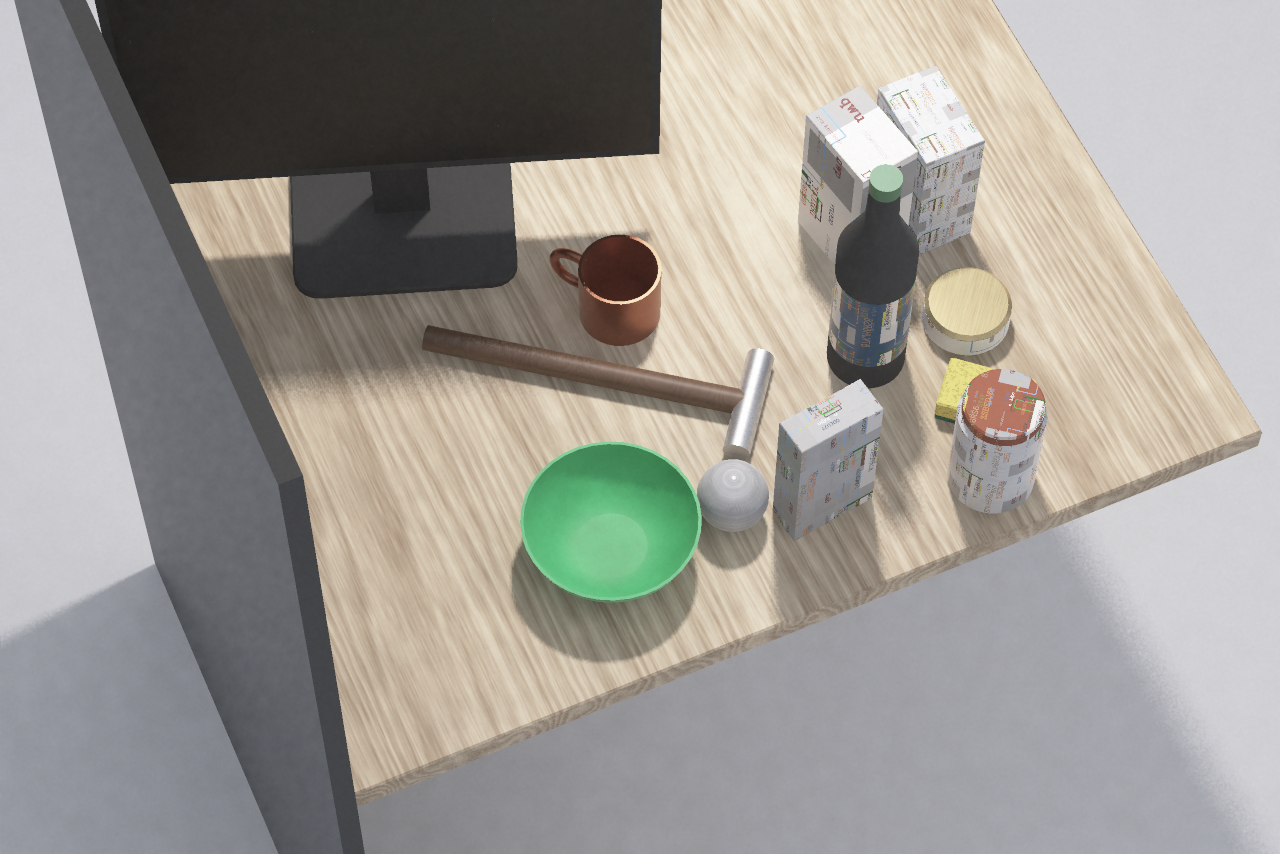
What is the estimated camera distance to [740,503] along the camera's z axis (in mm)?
3161

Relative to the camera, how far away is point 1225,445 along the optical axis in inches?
128.51

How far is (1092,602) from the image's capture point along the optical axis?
4.095 meters

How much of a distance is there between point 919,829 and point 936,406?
2.758 feet

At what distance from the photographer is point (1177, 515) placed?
4155 millimetres

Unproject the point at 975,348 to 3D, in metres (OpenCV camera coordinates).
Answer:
(0.324, -0.076, 3.297)

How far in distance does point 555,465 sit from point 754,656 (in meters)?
0.922

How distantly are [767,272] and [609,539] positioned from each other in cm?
33.8

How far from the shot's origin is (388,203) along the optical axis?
3.368 meters

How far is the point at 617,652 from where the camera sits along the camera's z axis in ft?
10.329

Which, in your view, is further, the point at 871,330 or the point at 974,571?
the point at 974,571

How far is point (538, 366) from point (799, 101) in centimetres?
41.8

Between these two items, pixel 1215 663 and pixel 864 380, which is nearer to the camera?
pixel 864 380

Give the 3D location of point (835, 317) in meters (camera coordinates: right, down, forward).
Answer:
(0.184, -0.103, 3.225)

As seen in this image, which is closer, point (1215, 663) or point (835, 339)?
point (835, 339)

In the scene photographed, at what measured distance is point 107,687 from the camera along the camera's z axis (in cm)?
403.2

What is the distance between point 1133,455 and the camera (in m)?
3.257
